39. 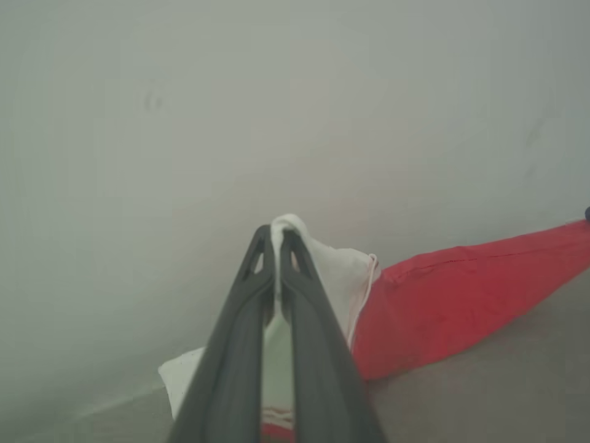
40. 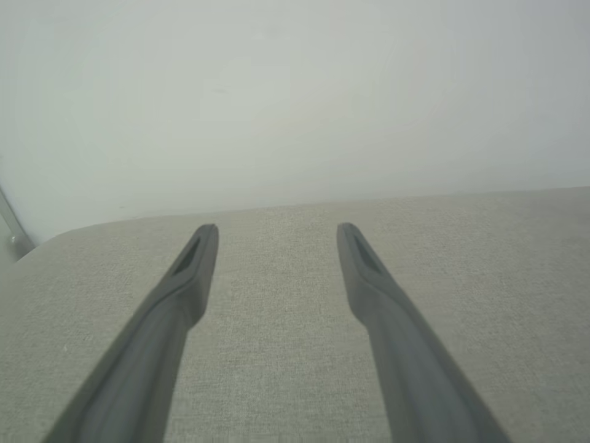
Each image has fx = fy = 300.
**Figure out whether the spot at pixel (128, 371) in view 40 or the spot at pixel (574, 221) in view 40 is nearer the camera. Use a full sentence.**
Between the spot at pixel (574, 221) in view 40 and the spot at pixel (128, 371) in view 40, the lens is nearest to the spot at pixel (128, 371) in view 40.

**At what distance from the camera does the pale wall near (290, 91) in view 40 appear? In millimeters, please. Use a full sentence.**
The pale wall near (290, 91) in view 40 is at a depth of 577 mm.

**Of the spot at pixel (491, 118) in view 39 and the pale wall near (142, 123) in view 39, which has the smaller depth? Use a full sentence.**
Of the spot at pixel (491, 118) in view 39 and the pale wall near (142, 123) in view 39, the lower depth value goes to the pale wall near (142, 123) in view 39.

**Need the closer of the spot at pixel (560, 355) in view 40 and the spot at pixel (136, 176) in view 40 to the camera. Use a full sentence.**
Weighing the spot at pixel (560, 355) in view 40 against the spot at pixel (136, 176) in view 40 for camera distance, the nearer is the spot at pixel (560, 355) in view 40.

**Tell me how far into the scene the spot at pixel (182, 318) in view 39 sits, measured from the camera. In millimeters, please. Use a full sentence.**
In camera coordinates, the spot at pixel (182, 318) in view 39 has a depth of 475 mm.

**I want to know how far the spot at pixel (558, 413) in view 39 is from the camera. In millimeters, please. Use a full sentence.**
The spot at pixel (558, 413) in view 39 sits 235 mm from the camera.

